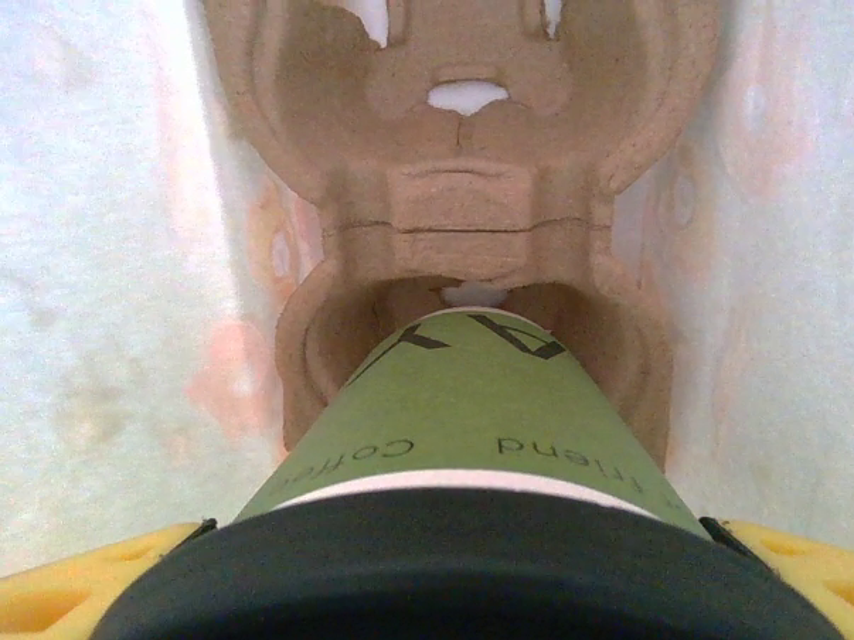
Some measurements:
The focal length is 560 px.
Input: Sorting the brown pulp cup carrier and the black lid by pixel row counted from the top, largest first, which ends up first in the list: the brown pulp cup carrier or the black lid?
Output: the black lid
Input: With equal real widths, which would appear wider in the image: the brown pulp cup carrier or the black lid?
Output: the black lid
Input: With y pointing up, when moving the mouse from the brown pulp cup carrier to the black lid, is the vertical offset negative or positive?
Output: negative
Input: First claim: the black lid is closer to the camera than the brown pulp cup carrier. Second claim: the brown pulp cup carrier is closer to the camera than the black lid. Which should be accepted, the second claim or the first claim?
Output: the first claim
